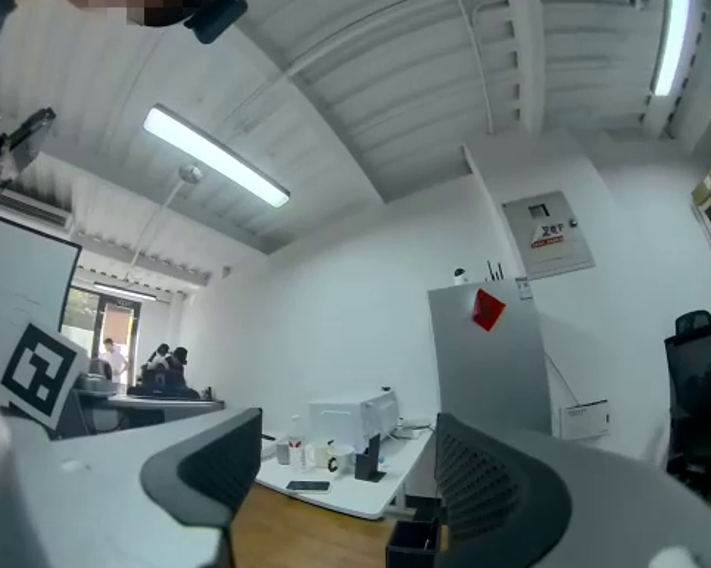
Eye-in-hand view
- How much farther off is the spot at x=476, y=206 than the spot at x=412, y=417? (in meters) Digits only.
= 0.26
- How far away does the spot at x=177, y=306 sit from the point where this was shot? (in meters) Digits only.
= 4.02
- Estimate how far from the lens the spot at x=277, y=433 is. (in meters) Digits only.
= 1.89
- does the spot at x=373, y=462 exceed 0.4 m in distance from the camera
(Y/N)
= Y
- Could you check which is nearer to the camera, the spot at x=407, y=161 or the spot at x=551, y=295?
= spot at x=551, y=295
- The spot at x=412, y=417 and the spot at x=277, y=433: distance? (in meters) Digits only.
= 1.43
